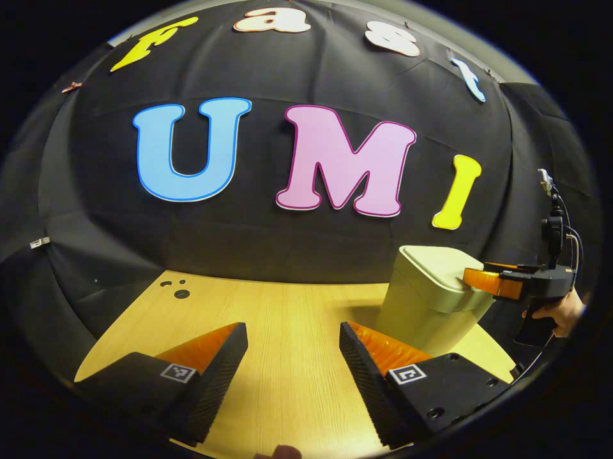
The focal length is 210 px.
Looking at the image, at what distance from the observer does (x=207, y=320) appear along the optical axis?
440mm

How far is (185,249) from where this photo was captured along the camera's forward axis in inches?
21.54

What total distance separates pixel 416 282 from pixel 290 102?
51.5 cm

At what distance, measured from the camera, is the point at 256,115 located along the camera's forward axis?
1.337 feet

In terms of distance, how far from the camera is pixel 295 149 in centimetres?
45.8

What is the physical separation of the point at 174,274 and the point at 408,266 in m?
0.73

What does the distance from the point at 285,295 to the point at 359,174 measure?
0.46 m

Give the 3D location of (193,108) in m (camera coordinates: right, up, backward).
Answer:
(-0.274, 0.348, -0.367)

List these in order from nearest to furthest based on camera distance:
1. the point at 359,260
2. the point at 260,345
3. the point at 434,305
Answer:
the point at 434,305
the point at 260,345
the point at 359,260

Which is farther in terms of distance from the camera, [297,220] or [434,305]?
[297,220]

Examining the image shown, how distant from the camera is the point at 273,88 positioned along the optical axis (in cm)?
38.1

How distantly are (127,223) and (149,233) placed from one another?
0.09 meters

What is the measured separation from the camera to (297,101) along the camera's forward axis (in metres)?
0.40

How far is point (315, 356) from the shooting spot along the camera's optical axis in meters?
0.38

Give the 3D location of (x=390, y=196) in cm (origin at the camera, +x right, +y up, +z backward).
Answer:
(23.7, 10.7, -53.4)

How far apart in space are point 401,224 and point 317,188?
0.931 feet

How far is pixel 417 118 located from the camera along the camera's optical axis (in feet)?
1.45

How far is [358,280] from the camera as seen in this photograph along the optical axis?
2.195 feet

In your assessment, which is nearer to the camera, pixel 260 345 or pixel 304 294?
pixel 260 345

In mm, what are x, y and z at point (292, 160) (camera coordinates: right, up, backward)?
(-33, 191, -469)

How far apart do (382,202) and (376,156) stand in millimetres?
145

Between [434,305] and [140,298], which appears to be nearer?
[434,305]

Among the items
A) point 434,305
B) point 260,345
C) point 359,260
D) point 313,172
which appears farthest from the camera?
point 359,260
